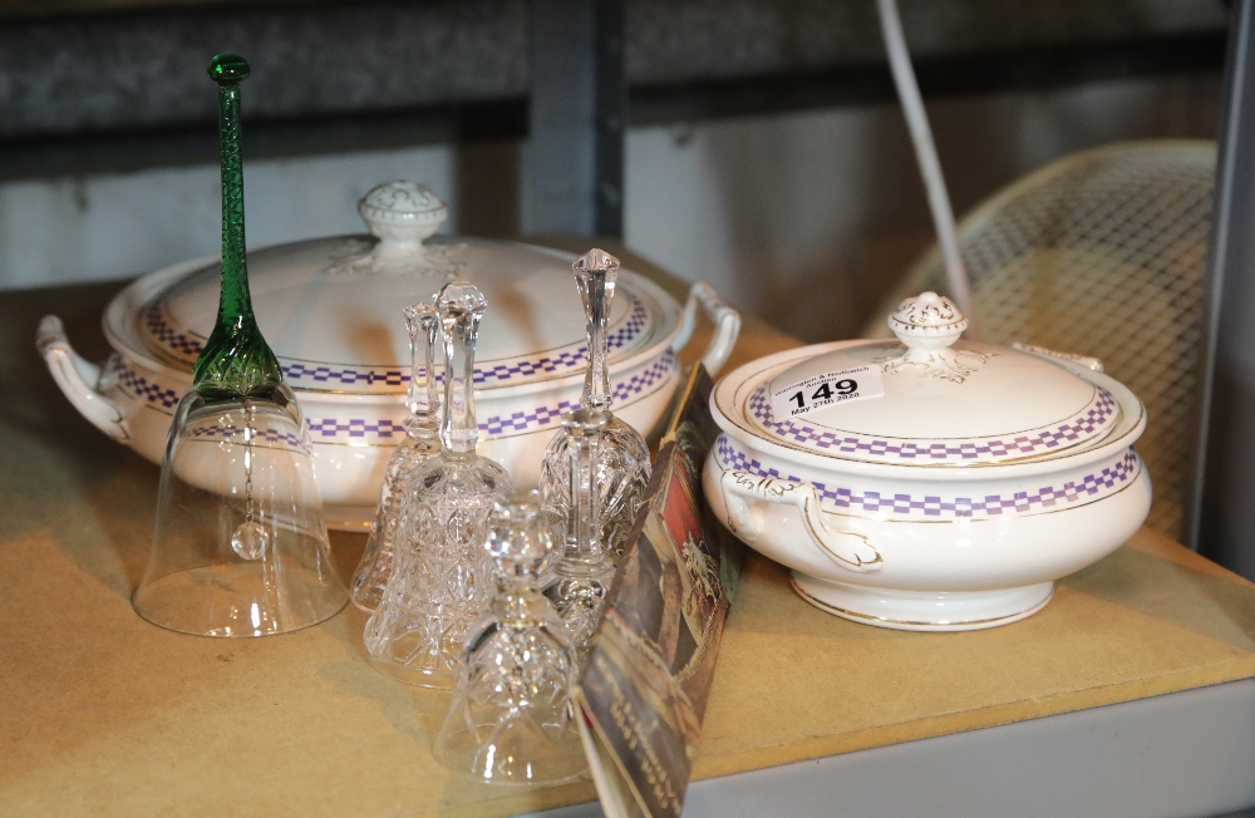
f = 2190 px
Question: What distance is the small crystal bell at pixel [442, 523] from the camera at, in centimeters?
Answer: 84.0cm.

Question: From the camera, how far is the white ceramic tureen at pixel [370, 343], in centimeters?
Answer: 91.7cm.

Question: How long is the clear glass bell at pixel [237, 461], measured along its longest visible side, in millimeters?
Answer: 234mm.

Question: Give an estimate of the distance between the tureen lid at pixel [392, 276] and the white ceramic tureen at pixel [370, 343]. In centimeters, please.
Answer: 4.7cm.

